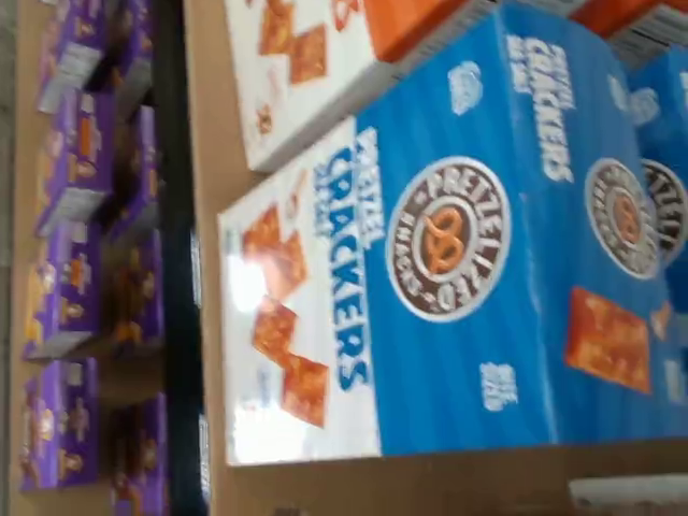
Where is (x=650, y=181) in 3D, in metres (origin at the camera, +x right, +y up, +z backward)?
(0.130, 0.039, -0.286)

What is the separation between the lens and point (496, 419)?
0.633ft

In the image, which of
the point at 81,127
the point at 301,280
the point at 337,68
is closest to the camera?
the point at 301,280

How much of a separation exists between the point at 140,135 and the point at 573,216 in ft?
2.603

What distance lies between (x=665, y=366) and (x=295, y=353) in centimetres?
15.0

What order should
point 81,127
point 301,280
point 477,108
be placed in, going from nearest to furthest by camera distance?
point 477,108 → point 301,280 → point 81,127

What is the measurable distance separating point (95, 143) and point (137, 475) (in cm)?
42.4

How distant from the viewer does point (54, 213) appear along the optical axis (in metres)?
0.870

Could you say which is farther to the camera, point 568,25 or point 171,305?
point 171,305

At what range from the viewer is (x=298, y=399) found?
284 mm

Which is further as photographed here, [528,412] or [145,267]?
[145,267]

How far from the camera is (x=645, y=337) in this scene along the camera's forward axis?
0.202 metres

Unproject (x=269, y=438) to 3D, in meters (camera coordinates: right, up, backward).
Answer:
(-0.039, -0.079, -0.305)

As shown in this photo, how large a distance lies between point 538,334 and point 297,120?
0.210 metres

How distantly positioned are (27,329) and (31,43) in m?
0.482

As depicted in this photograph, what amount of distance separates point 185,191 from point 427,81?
0.210 meters

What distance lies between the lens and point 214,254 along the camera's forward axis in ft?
1.215

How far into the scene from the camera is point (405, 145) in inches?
9.62

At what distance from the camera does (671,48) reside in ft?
0.971

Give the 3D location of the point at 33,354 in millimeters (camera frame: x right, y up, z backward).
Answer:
(-415, -110, -848)

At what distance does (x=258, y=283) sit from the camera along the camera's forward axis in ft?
1.066

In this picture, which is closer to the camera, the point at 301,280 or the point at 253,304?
the point at 301,280

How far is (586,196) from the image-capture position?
0.205 meters
